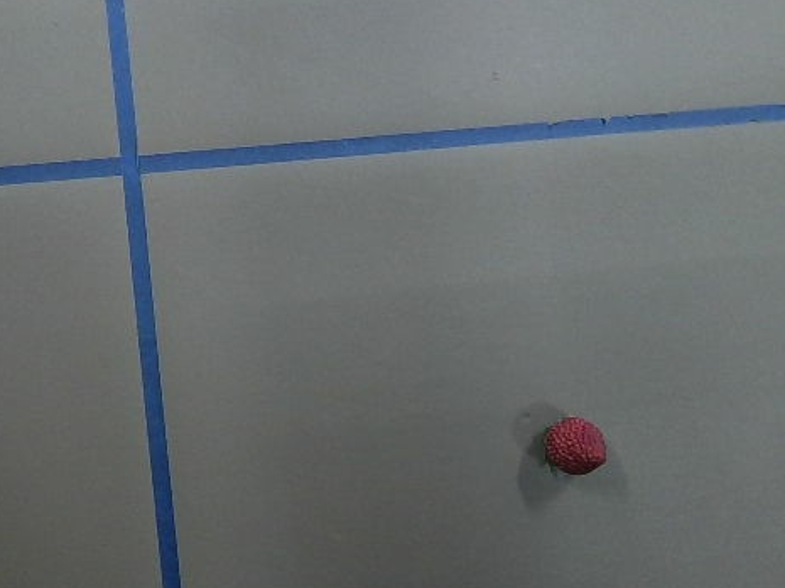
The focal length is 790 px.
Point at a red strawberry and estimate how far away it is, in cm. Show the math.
Position in the image: (574, 440)
Opposite edges: (546, 446), (605, 446)
Size in the image = 605 − 546 = 59 px
Real size ≈ 3.0 cm
Depth = focal length × real size ÷ size in the image = 790 × 3.0 ÷ 59 = 40.2 cm
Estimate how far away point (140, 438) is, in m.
0.43
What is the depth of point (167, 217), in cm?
42.8
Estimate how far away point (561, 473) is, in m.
0.44
